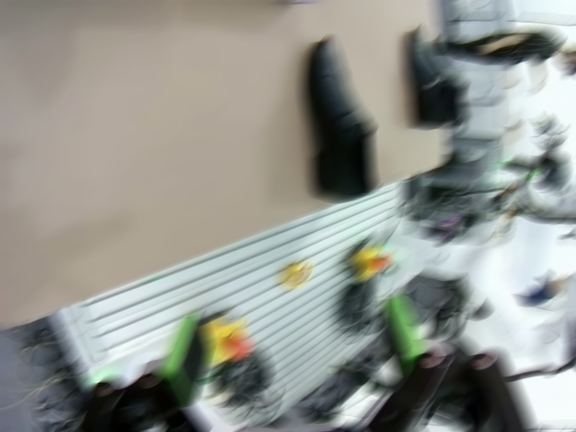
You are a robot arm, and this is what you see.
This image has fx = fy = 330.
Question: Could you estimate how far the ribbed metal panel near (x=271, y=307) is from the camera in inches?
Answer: 29.1 in

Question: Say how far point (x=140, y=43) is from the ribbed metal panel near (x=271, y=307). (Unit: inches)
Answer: 23.7 in

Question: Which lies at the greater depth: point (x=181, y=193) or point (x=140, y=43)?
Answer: Point (x=181, y=193)

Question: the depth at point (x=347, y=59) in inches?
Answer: 22.5 in

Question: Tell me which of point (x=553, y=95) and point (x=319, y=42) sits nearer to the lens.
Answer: Point (x=319, y=42)

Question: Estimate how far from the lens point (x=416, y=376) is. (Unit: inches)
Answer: 3.6 in

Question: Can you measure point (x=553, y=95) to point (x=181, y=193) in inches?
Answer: 155.2 in

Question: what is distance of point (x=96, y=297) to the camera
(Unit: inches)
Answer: 18.0 in

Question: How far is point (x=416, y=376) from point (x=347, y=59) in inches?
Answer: 23.9 in

